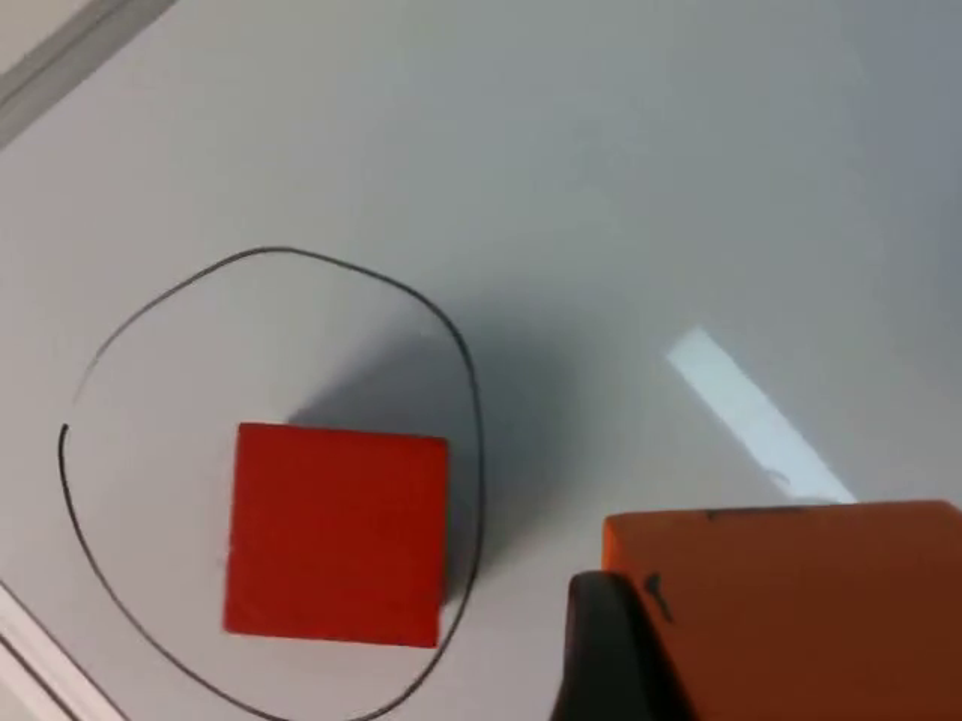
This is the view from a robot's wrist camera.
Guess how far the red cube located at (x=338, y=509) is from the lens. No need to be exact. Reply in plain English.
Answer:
Roughly 211mm.
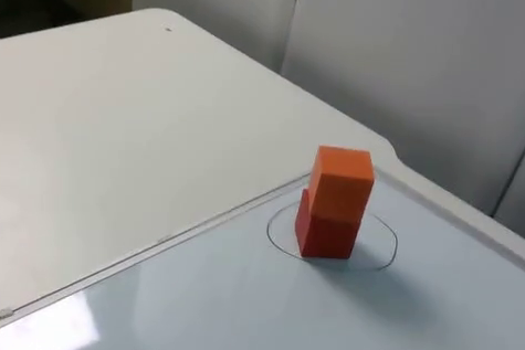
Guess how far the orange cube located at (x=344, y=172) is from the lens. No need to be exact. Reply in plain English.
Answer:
Roughly 611mm.
